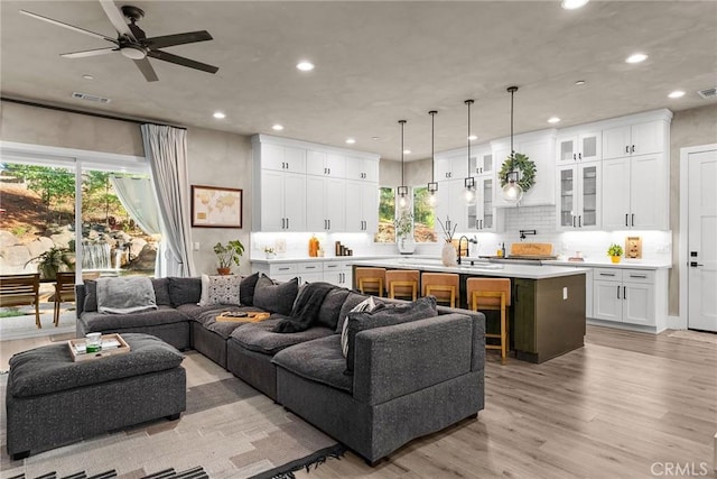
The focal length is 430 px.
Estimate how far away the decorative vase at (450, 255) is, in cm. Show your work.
Opposite edges: (449, 241), (449, 266)
Real size ≈ 33.4 cm
Size in the image = 266 - 241 = 25 px
Depth = focal length * real size / size in the image = 430 * 33.4 / 25 = 574.5 cm
